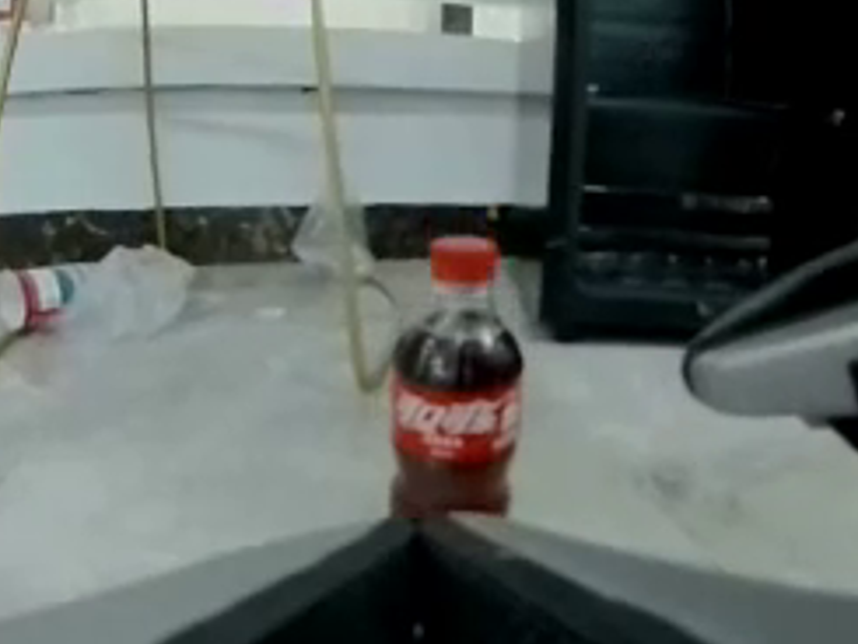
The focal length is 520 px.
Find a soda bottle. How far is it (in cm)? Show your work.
Pixel: (457, 369)
Edges: (393, 378), (520, 378)
Size in pixels = 520 - 393 = 127 px
Actual size ~ 5.4 cm
Depth = focal length * actual size / size in pixels = 520 * 5.4 / 127 = 22.1 cm
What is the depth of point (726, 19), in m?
0.691
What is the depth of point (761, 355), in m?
0.139
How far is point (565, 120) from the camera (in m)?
0.489
